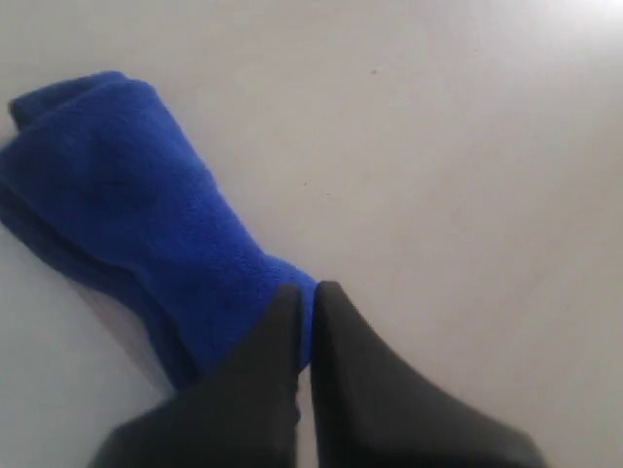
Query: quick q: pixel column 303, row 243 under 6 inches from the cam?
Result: no
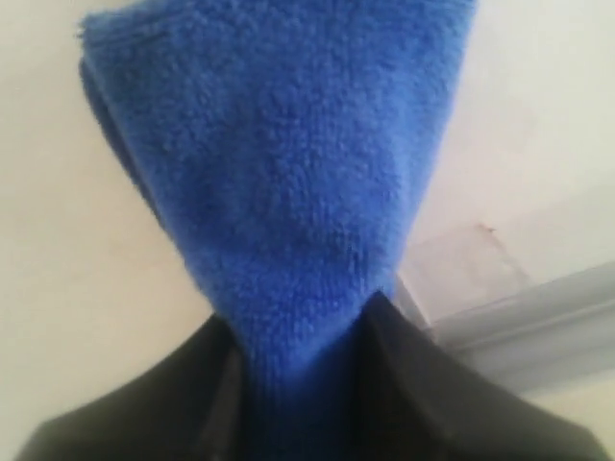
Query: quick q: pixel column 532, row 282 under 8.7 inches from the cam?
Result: yes
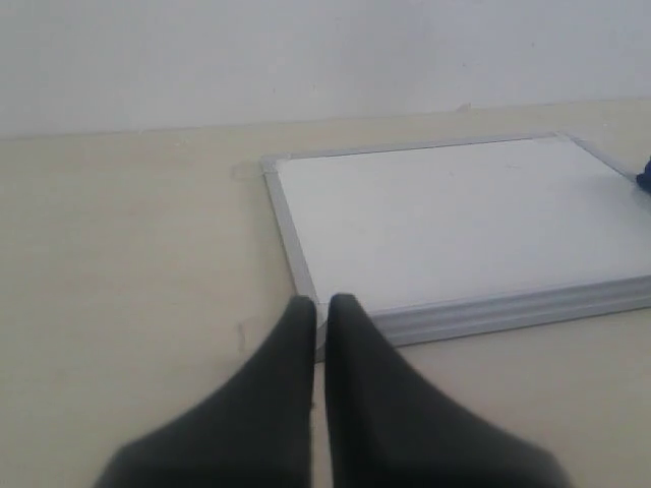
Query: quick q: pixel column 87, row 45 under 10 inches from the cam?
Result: no
